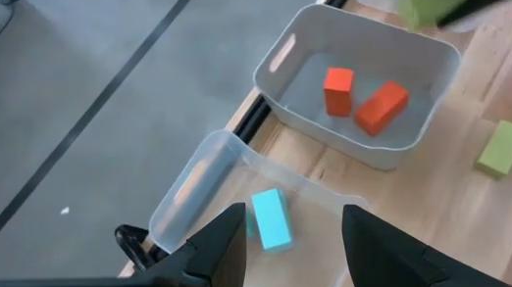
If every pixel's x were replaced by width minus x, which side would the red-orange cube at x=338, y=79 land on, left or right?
Left
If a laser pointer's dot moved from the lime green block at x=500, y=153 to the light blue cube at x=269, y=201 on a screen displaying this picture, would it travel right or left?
Left
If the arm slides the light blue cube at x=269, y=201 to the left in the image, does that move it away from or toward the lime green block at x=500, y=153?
Away from
